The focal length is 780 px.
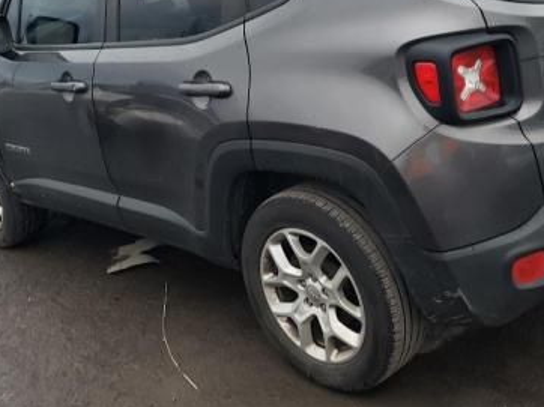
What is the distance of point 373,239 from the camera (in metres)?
2.57

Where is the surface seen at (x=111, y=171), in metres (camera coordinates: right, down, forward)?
(-0.73, -0.15, 3.63)

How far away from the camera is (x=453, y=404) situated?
283 cm

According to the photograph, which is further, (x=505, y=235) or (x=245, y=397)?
(x=245, y=397)

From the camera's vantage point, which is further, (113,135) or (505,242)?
(113,135)

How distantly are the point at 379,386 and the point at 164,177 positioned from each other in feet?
4.02

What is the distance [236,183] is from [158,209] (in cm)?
59

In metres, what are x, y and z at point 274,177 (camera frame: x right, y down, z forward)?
(0.01, -0.10, 2.98)

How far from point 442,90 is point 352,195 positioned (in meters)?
0.52

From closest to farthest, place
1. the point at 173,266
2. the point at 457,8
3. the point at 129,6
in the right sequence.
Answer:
the point at 457,8 < the point at 129,6 < the point at 173,266

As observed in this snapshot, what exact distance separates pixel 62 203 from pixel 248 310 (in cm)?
117

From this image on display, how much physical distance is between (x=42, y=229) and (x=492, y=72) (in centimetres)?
339

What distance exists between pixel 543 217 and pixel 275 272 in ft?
3.50

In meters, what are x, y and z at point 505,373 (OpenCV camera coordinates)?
(0.88, 0.64, 2.93)

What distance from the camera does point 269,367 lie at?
128 inches

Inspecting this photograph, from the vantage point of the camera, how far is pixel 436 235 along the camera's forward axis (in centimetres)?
238

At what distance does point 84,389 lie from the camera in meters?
3.33

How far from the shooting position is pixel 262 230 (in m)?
2.91

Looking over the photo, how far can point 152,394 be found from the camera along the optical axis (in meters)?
3.22

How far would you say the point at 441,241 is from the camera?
239cm

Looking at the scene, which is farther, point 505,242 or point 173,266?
point 173,266

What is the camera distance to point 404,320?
8.62ft

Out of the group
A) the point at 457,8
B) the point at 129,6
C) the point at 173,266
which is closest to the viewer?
the point at 457,8
